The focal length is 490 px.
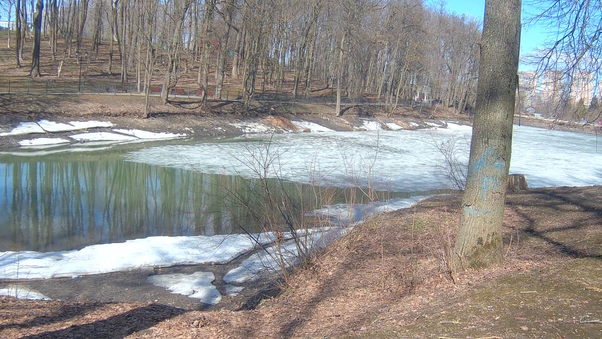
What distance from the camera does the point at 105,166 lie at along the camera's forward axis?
63.4ft

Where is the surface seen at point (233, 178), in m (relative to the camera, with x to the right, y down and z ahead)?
(-2.44, 0.33, 17.84)

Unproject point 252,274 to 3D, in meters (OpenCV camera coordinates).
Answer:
(-0.85, 1.85, 8.68)

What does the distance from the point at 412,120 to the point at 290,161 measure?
1217 inches

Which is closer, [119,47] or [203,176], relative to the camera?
[203,176]

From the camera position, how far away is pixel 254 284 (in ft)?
27.1

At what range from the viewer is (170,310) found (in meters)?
6.54

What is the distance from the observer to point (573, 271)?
5.00 meters

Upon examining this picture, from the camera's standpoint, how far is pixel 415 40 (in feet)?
162

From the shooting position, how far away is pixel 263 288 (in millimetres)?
7957

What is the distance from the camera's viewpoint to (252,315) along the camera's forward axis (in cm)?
582

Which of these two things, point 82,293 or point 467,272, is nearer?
point 467,272

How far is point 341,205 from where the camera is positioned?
14.0 metres

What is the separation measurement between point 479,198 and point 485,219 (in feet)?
0.81

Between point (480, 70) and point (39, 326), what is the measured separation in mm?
5548

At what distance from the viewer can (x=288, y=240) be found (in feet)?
33.6

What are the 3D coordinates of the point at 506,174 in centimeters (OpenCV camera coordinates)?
(231, 6, 550)

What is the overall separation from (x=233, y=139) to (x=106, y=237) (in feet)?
65.0

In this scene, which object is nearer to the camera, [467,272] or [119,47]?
[467,272]

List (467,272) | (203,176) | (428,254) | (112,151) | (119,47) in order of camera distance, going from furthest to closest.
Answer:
(119,47) → (112,151) → (203,176) → (428,254) → (467,272)

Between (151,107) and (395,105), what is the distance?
27.6 meters

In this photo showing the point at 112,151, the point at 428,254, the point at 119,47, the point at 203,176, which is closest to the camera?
the point at 428,254

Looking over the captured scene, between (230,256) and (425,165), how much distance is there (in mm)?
15196
